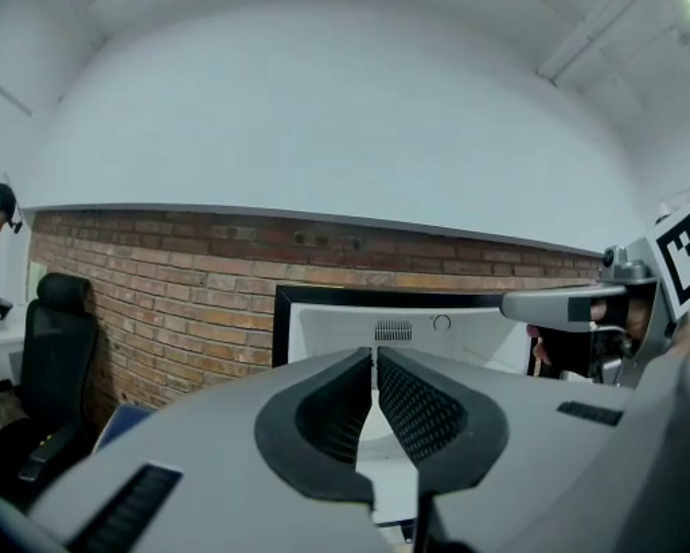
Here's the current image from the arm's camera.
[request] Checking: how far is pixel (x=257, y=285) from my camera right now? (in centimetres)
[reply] 66.9cm
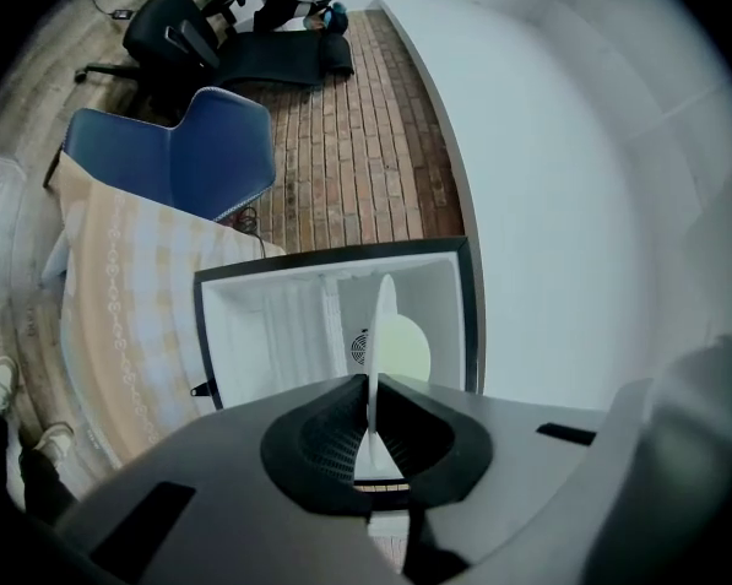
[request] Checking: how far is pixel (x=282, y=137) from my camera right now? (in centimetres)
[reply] 66.5cm
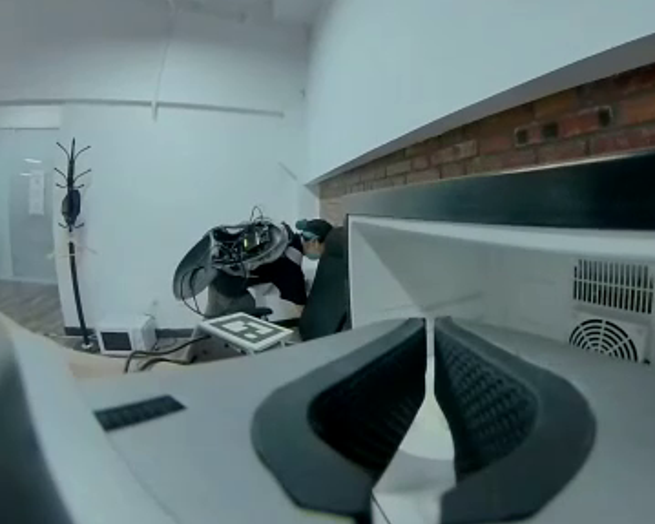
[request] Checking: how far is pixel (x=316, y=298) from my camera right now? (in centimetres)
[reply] 160.6cm
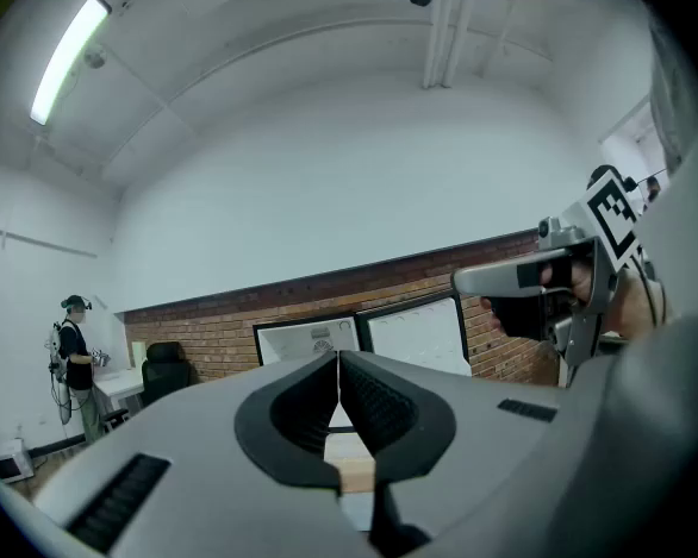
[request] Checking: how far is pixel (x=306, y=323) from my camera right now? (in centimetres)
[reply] 61.5cm
